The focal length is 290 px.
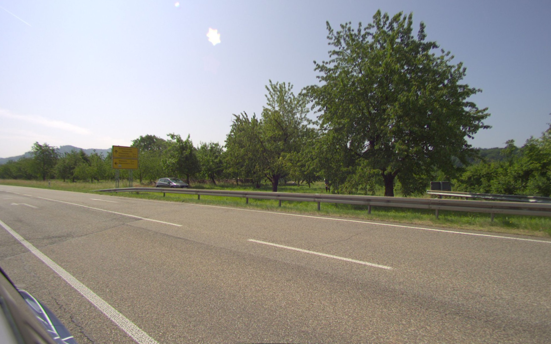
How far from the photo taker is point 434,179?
44.1 feet

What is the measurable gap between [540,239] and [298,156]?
13135 mm

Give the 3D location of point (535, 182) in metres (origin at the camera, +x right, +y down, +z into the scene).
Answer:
(30.41, 1.32, 32.96)

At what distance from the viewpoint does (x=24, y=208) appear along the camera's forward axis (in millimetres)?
14678

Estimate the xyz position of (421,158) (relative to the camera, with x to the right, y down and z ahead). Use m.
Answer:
(7.18, -0.56, 13.64)

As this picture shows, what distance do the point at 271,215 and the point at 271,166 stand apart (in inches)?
308

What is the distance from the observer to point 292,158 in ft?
61.1

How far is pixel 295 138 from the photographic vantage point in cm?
1938

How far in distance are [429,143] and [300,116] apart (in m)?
10.9

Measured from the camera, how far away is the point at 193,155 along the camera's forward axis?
34.8 meters

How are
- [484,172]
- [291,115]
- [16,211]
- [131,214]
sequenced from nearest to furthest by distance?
1. [131,214]
2. [16,211]
3. [291,115]
4. [484,172]

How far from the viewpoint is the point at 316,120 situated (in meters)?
17.3

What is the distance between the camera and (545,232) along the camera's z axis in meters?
6.53

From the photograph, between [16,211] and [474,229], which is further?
[16,211]

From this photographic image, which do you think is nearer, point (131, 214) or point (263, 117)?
point (131, 214)

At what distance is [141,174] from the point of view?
43.8 meters

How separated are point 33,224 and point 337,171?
13691 millimetres

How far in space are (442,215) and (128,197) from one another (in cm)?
2027

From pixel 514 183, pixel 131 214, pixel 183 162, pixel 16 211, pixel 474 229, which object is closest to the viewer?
pixel 474 229

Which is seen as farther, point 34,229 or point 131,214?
point 131,214

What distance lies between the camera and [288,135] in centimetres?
2167

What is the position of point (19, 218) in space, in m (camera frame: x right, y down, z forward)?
(-9.79, 1.78, 11.12)

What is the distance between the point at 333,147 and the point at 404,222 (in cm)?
766
